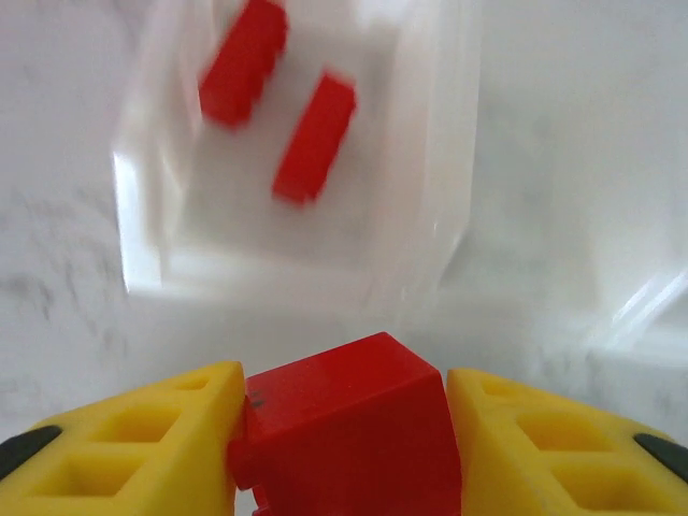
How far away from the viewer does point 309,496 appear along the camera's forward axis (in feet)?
0.27

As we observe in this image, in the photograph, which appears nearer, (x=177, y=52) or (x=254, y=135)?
(x=177, y=52)

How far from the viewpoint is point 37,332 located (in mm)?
194

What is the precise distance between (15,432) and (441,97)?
0.776 feet

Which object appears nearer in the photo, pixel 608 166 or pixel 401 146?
pixel 401 146

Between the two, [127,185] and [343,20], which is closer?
[127,185]

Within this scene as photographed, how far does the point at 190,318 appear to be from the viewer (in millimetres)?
211

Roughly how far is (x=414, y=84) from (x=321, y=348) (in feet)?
0.46

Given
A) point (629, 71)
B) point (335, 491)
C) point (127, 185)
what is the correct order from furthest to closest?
1. point (629, 71)
2. point (127, 185)
3. point (335, 491)

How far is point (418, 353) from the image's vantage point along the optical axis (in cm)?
23.7

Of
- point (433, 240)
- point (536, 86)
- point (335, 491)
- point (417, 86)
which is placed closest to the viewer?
point (335, 491)

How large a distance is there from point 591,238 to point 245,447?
9.01 inches

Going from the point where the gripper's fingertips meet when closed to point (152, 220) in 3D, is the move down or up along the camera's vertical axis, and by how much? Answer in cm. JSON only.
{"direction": "up", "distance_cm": 4.4}

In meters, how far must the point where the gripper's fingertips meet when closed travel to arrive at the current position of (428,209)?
0.09

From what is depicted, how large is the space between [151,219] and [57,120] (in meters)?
0.10

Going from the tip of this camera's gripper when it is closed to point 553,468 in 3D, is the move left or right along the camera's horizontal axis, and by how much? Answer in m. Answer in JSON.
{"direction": "right", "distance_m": 0.028}

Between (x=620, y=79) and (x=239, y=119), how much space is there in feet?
0.69

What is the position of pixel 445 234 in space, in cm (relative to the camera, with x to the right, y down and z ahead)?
(4.2, -0.9, 17.0)

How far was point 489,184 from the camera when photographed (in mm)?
264

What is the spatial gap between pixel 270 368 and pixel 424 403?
14.5 cm

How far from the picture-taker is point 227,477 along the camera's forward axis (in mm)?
81

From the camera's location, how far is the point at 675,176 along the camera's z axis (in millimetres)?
201

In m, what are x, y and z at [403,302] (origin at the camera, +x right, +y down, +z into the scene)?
(0.028, 0.021, 0.195)

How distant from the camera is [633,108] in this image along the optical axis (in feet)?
0.73

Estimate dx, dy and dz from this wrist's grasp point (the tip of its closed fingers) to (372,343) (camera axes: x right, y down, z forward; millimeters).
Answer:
(7, -8, 12)

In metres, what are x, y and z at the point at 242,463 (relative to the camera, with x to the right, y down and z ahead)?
(-0.019, 0.039, 0.079)

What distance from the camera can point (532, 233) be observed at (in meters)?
0.27
